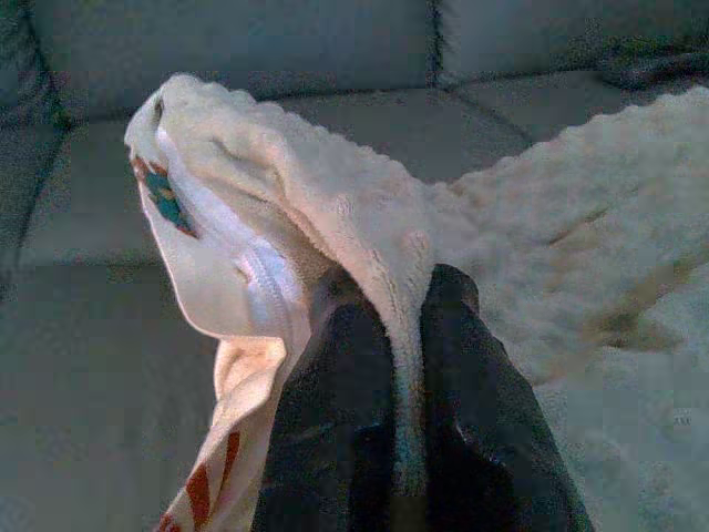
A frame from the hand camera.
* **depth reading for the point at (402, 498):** 63 mm
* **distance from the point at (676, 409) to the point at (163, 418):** 235 mm
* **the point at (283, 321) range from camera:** 109 mm
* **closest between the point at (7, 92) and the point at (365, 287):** the point at (365, 287)
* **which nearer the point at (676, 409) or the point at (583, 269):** the point at (676, 409)
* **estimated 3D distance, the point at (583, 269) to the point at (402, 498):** 84 mm
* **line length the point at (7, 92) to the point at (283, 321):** 608 mm
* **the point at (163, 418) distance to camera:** 240 mm
